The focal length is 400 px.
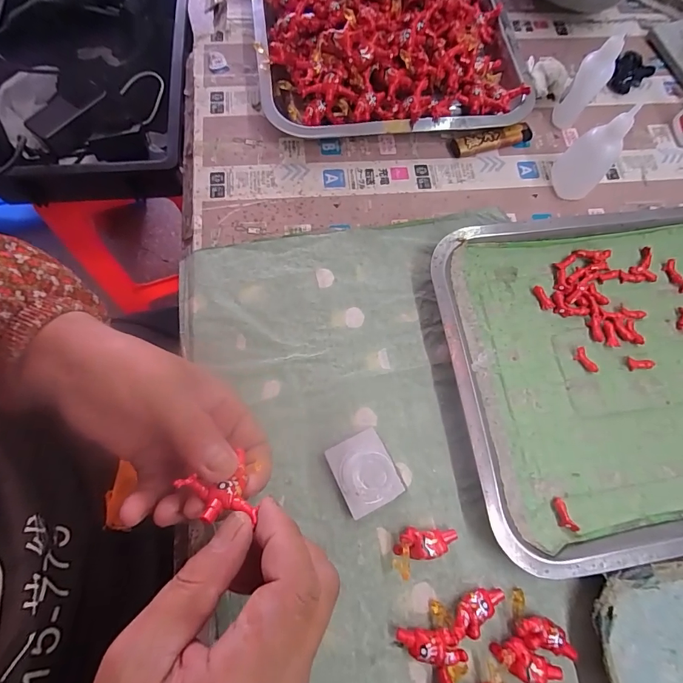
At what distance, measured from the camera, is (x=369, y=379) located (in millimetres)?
314

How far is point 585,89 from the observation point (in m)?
0.354

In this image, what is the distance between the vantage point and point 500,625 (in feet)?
0.894

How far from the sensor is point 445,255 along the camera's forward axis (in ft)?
1.059

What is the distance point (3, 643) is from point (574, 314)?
423mm

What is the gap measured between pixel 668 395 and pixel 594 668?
0.203m

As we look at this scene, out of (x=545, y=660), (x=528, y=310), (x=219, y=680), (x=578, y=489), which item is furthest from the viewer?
(x=528, y=310)

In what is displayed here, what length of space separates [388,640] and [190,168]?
1.355 feet

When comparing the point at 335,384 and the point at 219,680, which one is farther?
the point at 335,384

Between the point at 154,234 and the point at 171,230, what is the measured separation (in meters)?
0.052

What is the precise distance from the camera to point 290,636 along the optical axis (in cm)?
16.5

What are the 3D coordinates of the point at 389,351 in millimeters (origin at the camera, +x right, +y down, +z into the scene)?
(39, 7, 321)

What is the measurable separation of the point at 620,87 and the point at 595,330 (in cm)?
27.6

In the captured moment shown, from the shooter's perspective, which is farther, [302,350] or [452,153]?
[452,153]

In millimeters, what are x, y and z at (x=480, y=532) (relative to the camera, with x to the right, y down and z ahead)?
(99, 135, 288)

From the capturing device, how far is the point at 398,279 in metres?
0.339

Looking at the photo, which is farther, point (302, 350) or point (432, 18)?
point (432, 18)

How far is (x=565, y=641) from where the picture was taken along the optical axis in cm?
26.3

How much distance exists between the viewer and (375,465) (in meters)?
0.255

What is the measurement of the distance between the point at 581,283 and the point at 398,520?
9.65 inches

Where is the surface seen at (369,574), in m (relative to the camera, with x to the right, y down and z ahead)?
(0.019, 0.156, 0.276)

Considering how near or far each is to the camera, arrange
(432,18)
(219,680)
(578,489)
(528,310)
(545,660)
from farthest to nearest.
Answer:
1. (432,18)
2. (528,310)
3. (578,489)
4. (545,660)
5. (219,680)

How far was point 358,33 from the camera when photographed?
34.2 centimetres
